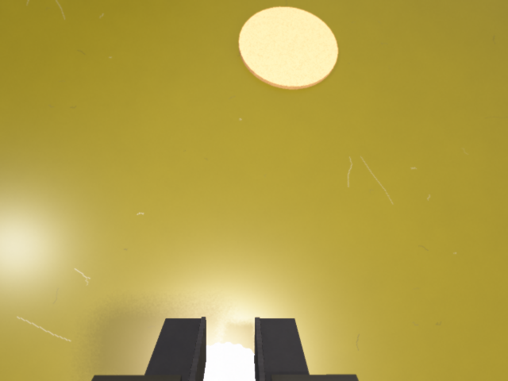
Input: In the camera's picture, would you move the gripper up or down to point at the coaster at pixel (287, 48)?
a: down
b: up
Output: b
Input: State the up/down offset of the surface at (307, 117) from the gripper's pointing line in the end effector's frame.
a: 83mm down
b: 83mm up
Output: b
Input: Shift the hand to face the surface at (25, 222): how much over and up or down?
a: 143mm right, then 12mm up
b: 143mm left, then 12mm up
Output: b
